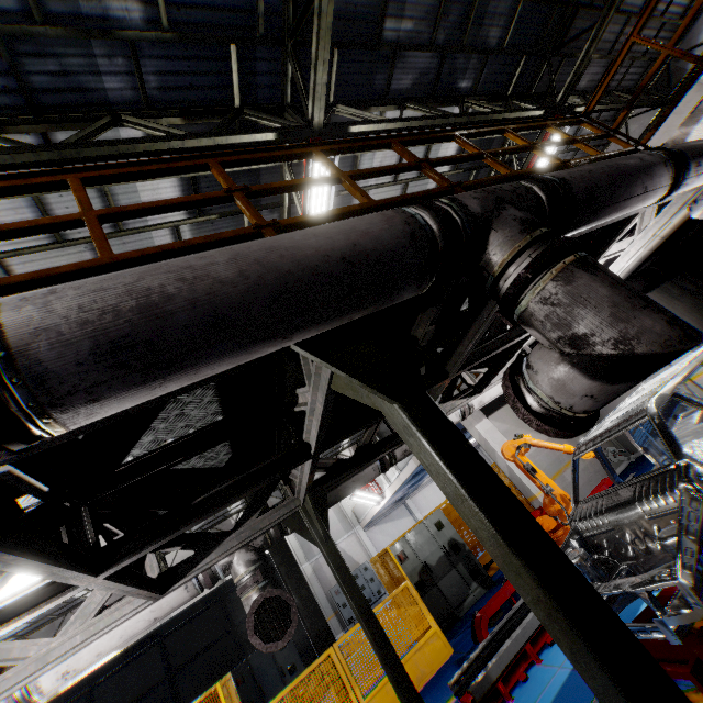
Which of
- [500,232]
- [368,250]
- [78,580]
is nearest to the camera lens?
[368,250]

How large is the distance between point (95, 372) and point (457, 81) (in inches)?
405

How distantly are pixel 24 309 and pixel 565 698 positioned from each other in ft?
19.8

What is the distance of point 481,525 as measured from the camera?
4.91ft

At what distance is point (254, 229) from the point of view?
8.14ft

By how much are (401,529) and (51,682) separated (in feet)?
74.6

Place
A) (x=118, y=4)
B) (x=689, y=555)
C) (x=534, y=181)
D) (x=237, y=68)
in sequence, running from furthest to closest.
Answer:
(x=237, y=68) → (x=118, y=4) → (x=689, y=555) → (x=534, y=181)

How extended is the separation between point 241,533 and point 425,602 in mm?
6401

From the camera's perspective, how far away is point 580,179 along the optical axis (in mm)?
2494

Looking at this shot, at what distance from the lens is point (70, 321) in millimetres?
1091

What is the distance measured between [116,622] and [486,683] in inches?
185

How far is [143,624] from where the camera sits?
13.9ft

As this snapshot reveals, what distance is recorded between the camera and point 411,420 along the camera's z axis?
1.68 m

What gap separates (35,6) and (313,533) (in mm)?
7330

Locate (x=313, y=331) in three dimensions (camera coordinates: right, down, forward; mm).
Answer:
(-173, -93, 1607)

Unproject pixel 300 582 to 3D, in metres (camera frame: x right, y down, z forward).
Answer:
(-1.20, 5.44, 8.27)

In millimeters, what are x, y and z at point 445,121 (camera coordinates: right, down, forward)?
(2001, -4902, 7488)

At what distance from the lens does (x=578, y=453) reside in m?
4.75

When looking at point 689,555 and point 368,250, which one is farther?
point 689,555

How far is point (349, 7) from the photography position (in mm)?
6008

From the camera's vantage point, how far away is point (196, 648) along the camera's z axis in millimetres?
11422

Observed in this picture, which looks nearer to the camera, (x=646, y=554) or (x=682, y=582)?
(x=682, y=582)

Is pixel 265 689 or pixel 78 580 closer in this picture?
pixel 78 580
